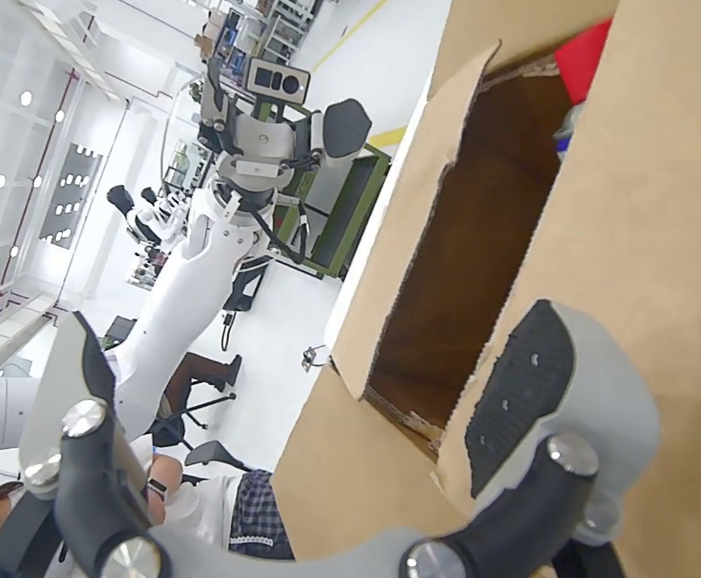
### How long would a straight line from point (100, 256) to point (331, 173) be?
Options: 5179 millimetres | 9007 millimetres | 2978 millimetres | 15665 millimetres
5179 millimetres

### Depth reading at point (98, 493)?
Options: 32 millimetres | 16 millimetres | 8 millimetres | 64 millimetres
64 millimetres

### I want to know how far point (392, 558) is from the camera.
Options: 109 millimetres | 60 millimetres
60 millimetres

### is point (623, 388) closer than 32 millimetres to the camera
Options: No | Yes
No

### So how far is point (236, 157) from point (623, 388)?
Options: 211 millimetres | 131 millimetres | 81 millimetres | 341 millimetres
341 millimetres

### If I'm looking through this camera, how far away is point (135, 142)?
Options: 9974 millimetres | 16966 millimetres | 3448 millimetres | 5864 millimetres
5864 millimetres

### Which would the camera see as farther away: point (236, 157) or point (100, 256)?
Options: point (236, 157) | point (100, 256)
point (100, 256)

